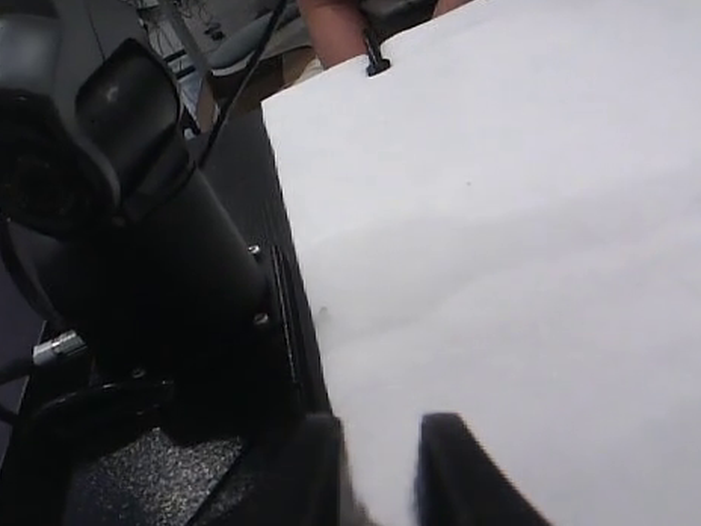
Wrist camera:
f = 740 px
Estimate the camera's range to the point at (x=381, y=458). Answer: 314 millimeters
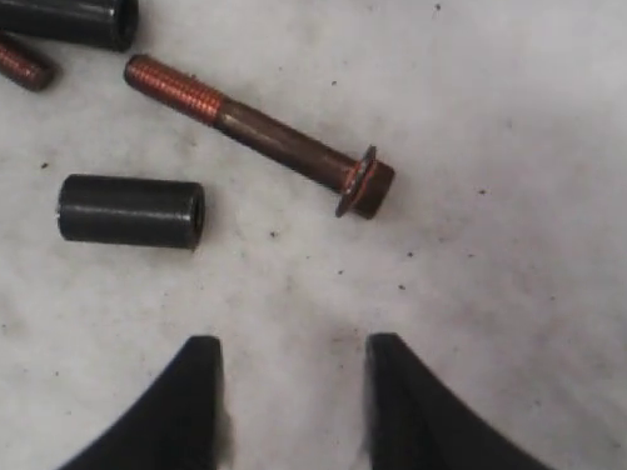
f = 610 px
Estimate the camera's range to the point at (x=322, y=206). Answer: 169 millimeters
